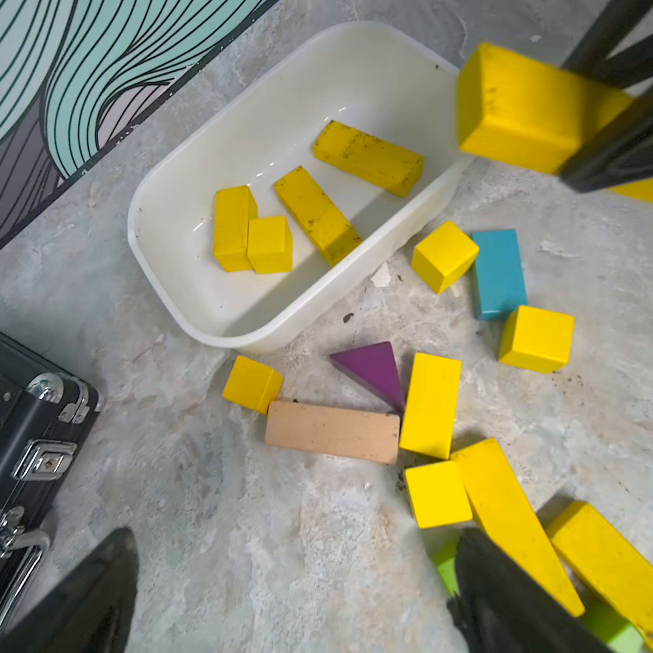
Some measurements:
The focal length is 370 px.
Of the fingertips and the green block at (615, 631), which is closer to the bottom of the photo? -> The green block at (615, 631) is nearer the bottom of the photo than the fingertips.
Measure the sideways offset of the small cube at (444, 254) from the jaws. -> Something like 10.2 cm to the right.
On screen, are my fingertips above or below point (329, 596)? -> The fingertips appear above point (329, 596) in the image.
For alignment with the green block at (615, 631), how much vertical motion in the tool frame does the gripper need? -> Around 11.4 cm down, I think.
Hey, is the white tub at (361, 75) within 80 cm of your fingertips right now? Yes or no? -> yes
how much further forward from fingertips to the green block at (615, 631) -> I'd say 3.5 cm.
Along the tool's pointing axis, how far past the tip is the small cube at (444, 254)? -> It's 18.3 cm.
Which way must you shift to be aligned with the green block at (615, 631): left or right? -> It's right for the green block at (615, 631).
